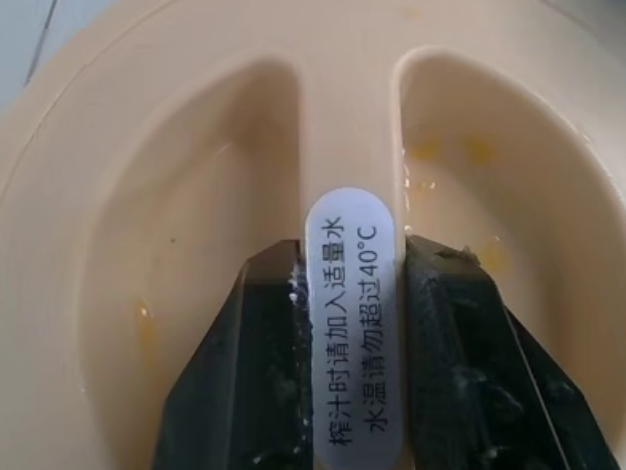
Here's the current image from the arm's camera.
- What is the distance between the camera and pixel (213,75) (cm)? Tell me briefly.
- The camera sees pixel (213,75) at a depth of 10.6 centimeters.
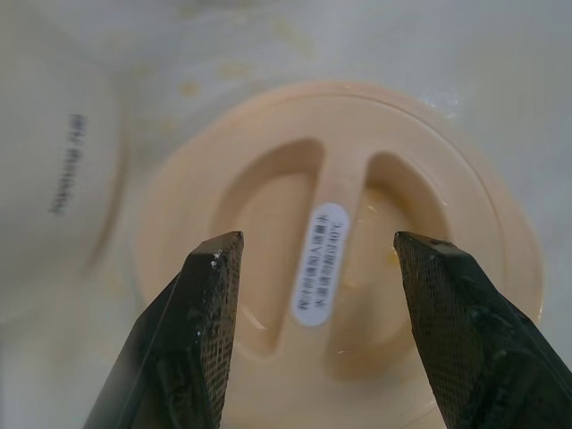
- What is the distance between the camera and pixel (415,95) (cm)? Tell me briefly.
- The camera sees pixel (415,95) at a depth of 13.9 centimeters.
